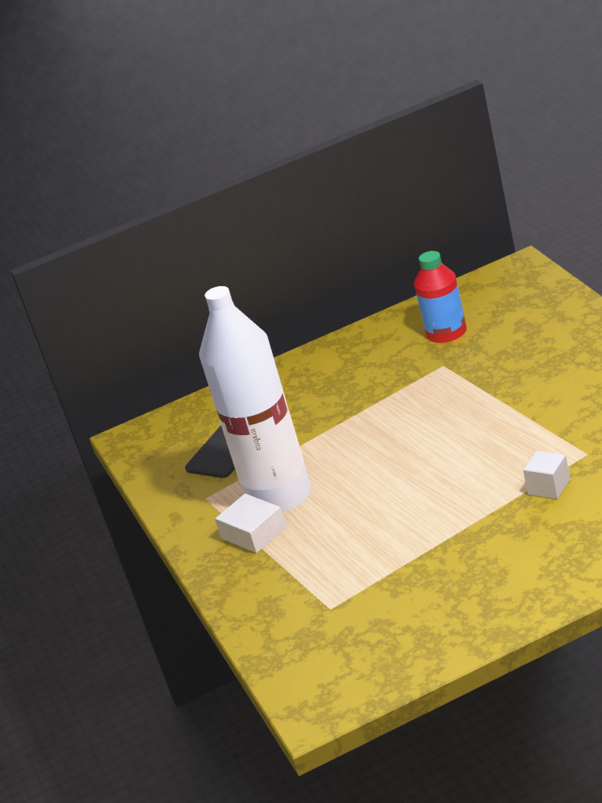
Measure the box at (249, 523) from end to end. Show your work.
Real span ≈ 7.2 cm
Edges: (229, 541), (272, 504)
Span in the image = √((272 - 229)² + (541 - 504)²) = 57 px
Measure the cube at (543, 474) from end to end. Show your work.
Real span ≈ 6.0 cm
Edges: (523, 471), (569, 478)
Span in the image = √((569 - 523)² + (478 - 471)²) = 47 px
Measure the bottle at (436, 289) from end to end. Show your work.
Real span ≈ 13.3 cm
Edges: (428, 252), (448, 341)
Span in the image = √((448 - 428)² + (341 - 252)²) = 91 px
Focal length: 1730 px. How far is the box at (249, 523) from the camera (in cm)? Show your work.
Depth = focal length × real span / span in the image = 1730 × 7.2 / 57 = 218.5 cm
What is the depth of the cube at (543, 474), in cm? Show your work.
Depth = focal length × real span / span in the image = 1730 × 6.0 / 47 = 220.9 cm
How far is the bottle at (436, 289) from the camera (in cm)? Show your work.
Depth = focal length × real span / span in the image = 1730 × 13.3 / 91 = 252.8 cm
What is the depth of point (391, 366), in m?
2.455
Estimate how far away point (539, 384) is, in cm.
233.1
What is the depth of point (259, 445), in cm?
217.0
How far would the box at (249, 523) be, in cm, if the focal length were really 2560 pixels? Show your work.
Depth = focal length × real span / span in the image = 2560 × 7.2 / 57 = 323.4 cm
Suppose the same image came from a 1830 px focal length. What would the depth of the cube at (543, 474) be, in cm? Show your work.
Depth = focal length × real span / span in the image = 1830 × 6.0 / 47 = 233.6 cm
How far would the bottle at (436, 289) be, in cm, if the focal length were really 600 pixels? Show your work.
Depth = focal length × real span / span in the image = 600 × 13.3 / 91 = 87.7 cm
